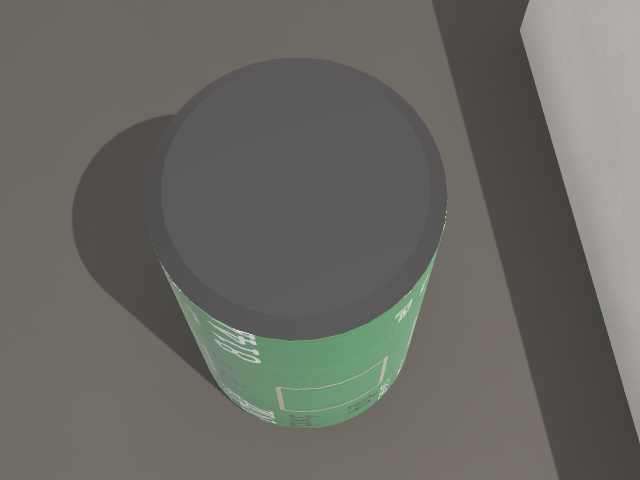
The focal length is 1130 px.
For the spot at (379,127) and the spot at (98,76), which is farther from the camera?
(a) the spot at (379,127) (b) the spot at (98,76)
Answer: b
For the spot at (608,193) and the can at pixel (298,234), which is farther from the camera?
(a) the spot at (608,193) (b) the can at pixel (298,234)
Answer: a
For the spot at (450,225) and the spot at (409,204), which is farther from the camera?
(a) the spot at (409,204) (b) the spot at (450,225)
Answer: b
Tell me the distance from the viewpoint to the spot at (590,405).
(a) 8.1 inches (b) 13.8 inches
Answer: b
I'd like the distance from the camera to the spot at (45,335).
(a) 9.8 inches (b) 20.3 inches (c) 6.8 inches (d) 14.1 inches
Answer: d
